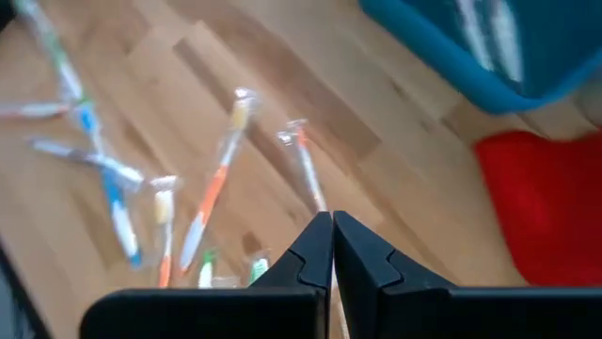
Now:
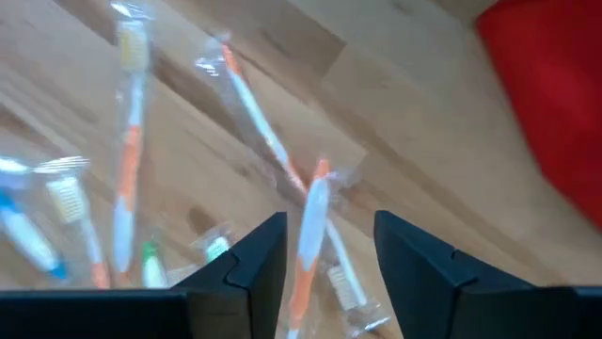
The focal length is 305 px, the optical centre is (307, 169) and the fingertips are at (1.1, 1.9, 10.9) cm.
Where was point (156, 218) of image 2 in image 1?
[220, 235]
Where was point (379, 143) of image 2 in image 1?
[393, 212]
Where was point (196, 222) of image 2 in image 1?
[246, 245]
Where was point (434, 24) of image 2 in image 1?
[445, 142]
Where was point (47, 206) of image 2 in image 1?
[143, 209]
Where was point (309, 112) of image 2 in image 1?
[348, 181]
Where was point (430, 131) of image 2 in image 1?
[432, 212]
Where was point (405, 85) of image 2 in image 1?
[420, 177]
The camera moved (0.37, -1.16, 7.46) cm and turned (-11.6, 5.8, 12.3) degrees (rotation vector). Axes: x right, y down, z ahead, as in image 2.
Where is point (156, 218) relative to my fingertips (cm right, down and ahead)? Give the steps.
Match in image 1: (220, 235)
Lens distortion: small
Without the rotation = (220, 235) rotated by (11.6, -5.8, -12.3) degrees = (199, 194)
Parallax in x = 199 - 156 = 43 px
Pixels from centre = 199 - 307 = -108 px
Depth = (focal length * move right - pixels from centre * move ahead) / parallax = (305 * 0.37 - (-108) * 7.46) / 43 = (112.85 - (-805.68)) / 43 = 918.53 / 43 = 21.4 cm
Right of the camera = (x - centre x) * depth / focal length = (156 - 307) * 21.4 / 305 = -10.6 cm
Down from the camera = (y - centre y) * depth / focal length = (218 - 169) * 21.4 / 305 = 3.4 cm
Offset = (right, down, depth) - fingertips = (-10.6, 3.4, 21.4) - (1.1, 1.9, 10.9) = (-11.7, 1.5, 10.5) cm
Between the fingers? no
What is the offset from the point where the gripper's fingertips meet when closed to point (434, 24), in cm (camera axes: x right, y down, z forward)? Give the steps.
Match in image 1: (445, 142)
Lens distortion: small
Without the rotation = (445, 142) rotated by (11.6, -5.8, -12.3) degrees = (400, 54)
Parallax in x = 400 - 434 = -34 px
Pixels from centre = 400 - 307 = 93 px
Depth = (focal length * move right - pixels from centre * move ahead) / parallax = (305 * 0.37 - 93 * 7.46) / (-34) = (112.85 - 693.78) / (-34) = -580.93 / (-34) = 17.1 cm
Right of the camera = (x - centre x) * depth / focal length = (434 - 307) * 17.1 / 305 = 7.1 cm
Down from the camera = (y - centre y) * depth / focal length = (24 - 169) * 17.1 / 305 = -8.1 cm
Offset = (right, down, depth) - fingertips = (7.1, -8.1, 17.1) - (1.1, 1.9, 10.9) = (6.0, -10.0, 6.2) cm
Between the fingers? no
